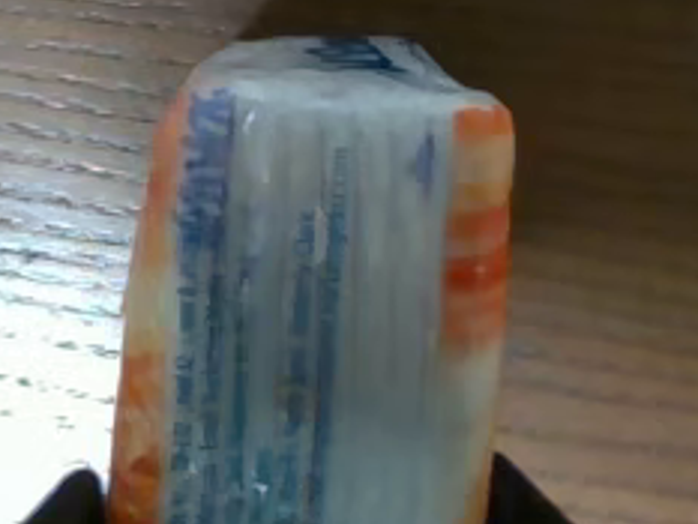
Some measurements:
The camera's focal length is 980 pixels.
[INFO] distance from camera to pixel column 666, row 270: 12.8 cm.
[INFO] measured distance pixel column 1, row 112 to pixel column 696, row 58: 8.6 cm.
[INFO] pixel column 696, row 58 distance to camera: 12.0 cm.
